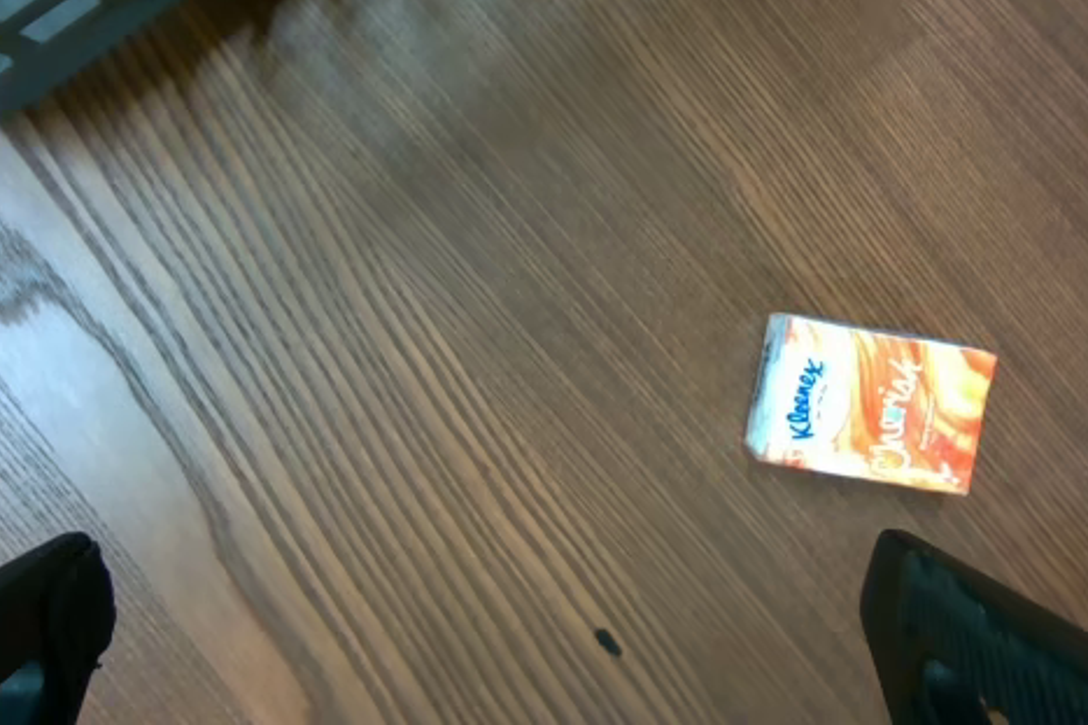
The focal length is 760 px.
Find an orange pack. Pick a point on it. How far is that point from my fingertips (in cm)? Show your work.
Where the fingertips would meet: at (480, 574), depth ≈ 9.5 cm
Orange pack: at (870, 399), depth ≈ 25.7 cm
Ahead = object depth - fingertip depth = 25.7 - 9.5 = 16.2 cm
Right of the fingertips ≈ 13.1 cm
Down from the fingertips ≈ -0.2 cm
Total distance = √(ahead² + right² + down²) = √(16.2² + 13.1² + (-0.2)²) = 20.8 cm
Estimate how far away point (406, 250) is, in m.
0.293
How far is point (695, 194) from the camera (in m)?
0.290
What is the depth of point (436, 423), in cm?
29.1
